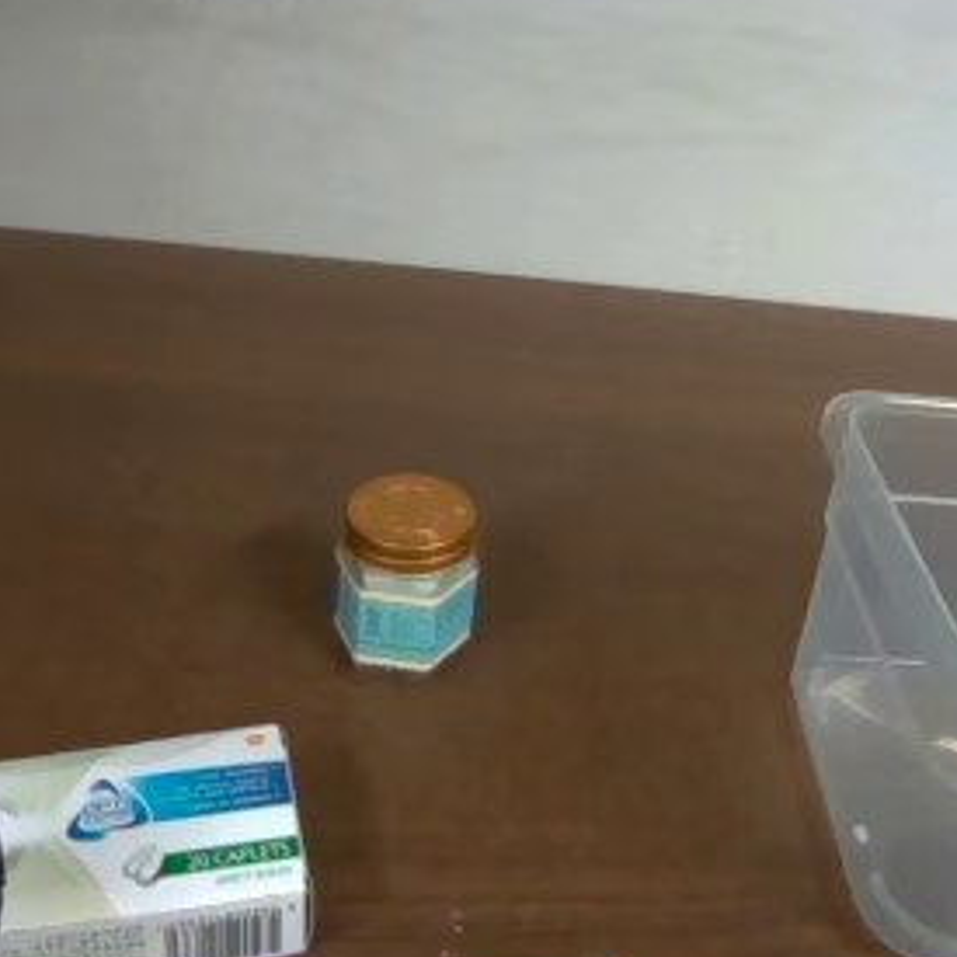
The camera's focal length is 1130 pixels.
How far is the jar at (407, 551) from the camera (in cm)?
35.5
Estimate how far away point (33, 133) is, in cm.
58.9
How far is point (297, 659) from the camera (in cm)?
35.5
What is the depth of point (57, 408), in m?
0.463
